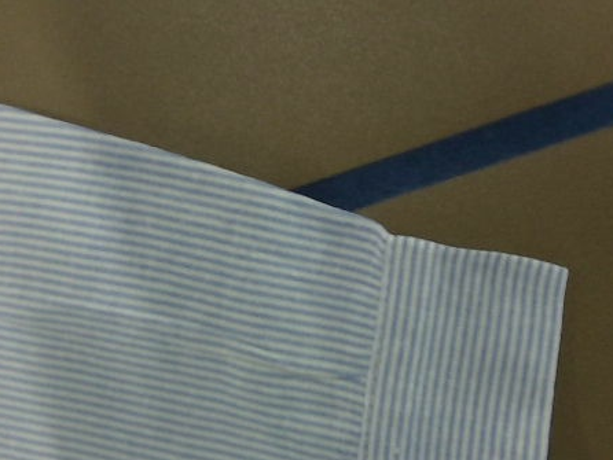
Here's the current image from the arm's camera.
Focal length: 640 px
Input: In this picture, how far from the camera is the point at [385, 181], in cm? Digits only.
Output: 15.8
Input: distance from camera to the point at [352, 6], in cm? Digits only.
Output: 16.1
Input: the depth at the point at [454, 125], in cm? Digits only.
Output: 15.6
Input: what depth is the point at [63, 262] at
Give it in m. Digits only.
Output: 0.164
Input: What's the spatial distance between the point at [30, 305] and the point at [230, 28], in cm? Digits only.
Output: 8.7
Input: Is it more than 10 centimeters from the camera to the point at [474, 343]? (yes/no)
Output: Yes.
